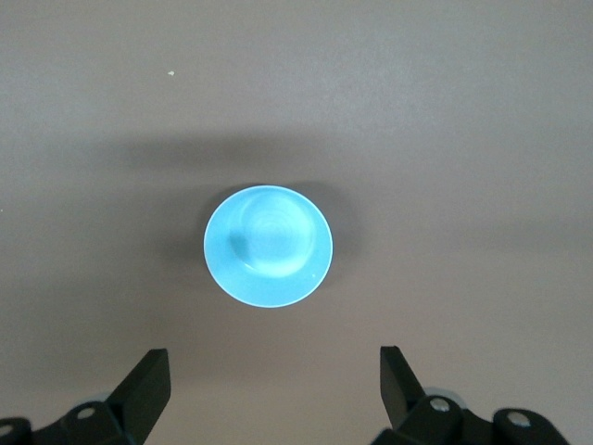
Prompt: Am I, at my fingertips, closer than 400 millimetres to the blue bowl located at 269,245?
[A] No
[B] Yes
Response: B

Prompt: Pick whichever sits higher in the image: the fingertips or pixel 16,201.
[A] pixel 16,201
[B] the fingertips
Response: A

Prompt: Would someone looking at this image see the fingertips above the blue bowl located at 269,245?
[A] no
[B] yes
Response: A

